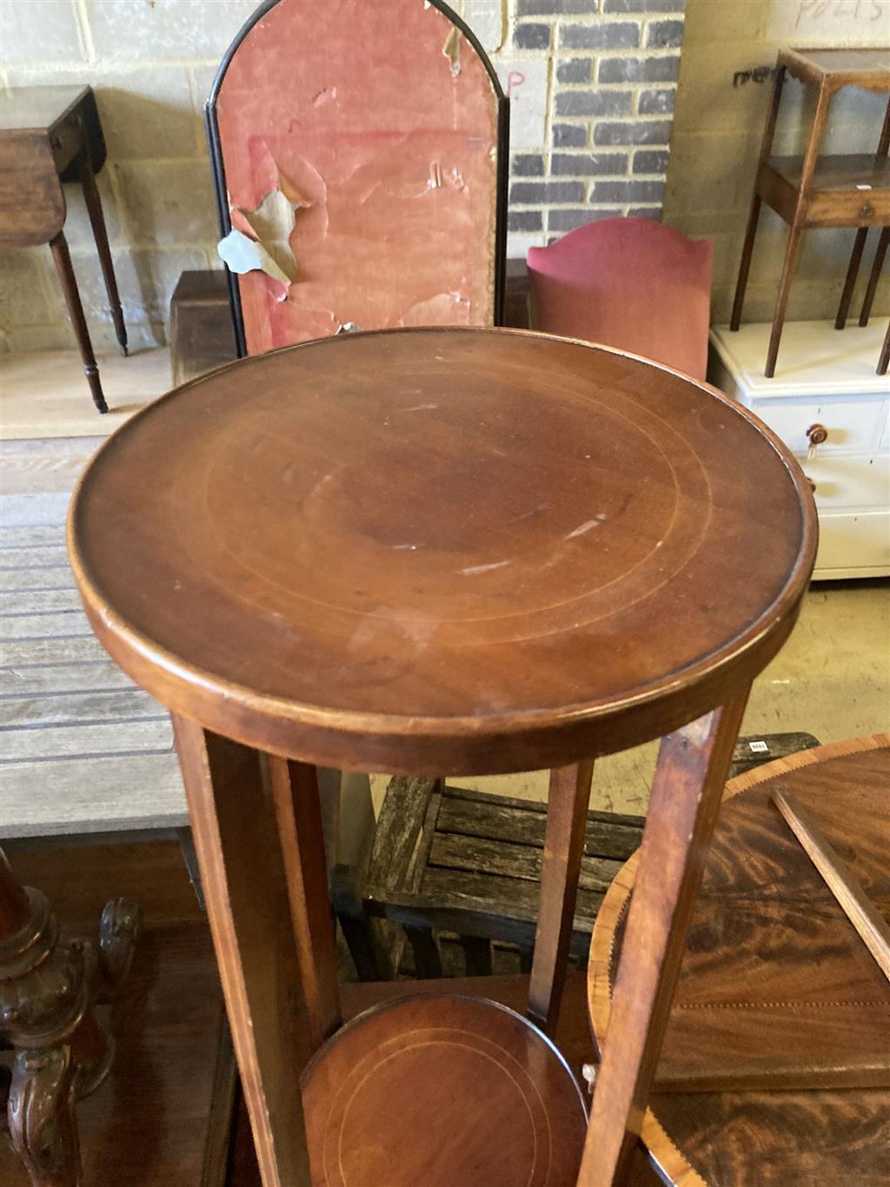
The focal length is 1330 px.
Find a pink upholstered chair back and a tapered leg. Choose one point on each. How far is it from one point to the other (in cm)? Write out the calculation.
Pink upholstered chair back: at (627, 289), depth ≈ 293.3 cm
Tapered leg: at (796, 227), depth ≈ 285.9 cm
Difference across the image ≈ 37.2 cm
Depth difference = 293.3 - 285.9 = 7.4 cm
Total distance = sqrt(difference across the image^2 + depth difference^2) = sqrt(37.2^2 + 7.4^2) = 37.9 cm
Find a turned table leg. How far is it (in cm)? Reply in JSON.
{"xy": [78, 318], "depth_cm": 276.5}
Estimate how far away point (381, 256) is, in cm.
244.8
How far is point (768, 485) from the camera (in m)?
1.473
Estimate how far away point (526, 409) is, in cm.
157.4
